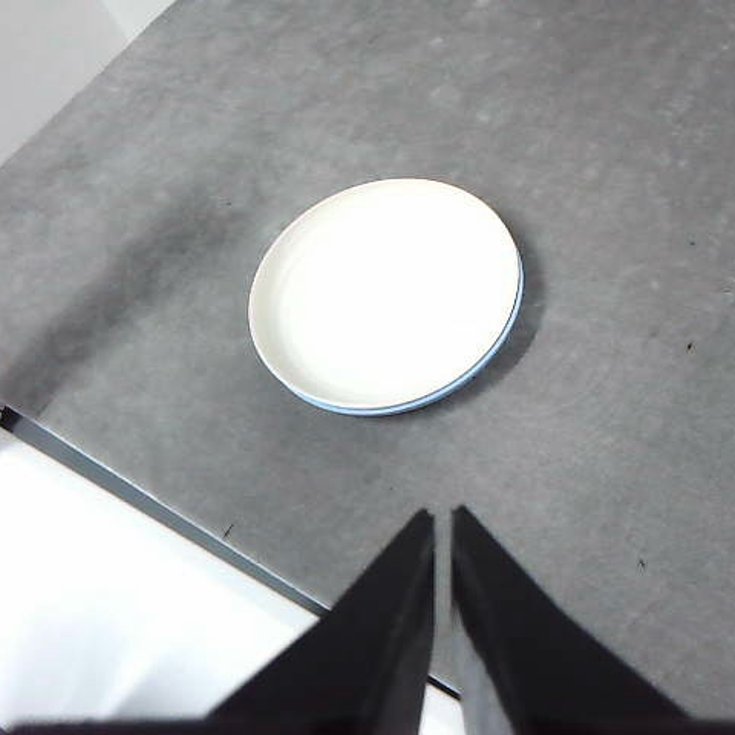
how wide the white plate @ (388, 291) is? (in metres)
My estimate is 0.200 m.
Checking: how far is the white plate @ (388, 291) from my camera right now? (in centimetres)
52.7 cm.
